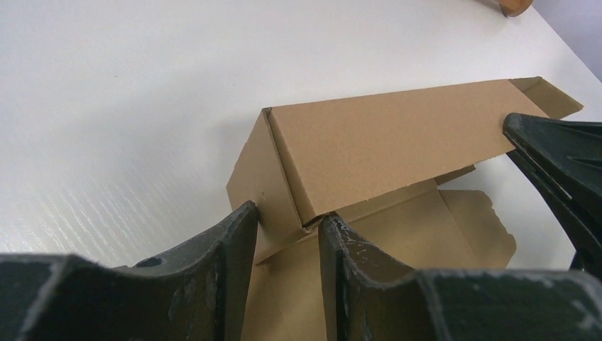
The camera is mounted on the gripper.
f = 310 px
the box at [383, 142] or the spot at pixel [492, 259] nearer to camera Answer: The box at [383, 142]
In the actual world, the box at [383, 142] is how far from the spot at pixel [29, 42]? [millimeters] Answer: 219 mm
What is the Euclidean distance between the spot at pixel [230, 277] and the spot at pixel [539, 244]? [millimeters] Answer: 320 mm
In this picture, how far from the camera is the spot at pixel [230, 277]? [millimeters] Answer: 94 mm
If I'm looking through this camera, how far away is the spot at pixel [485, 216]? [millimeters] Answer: 277 mm
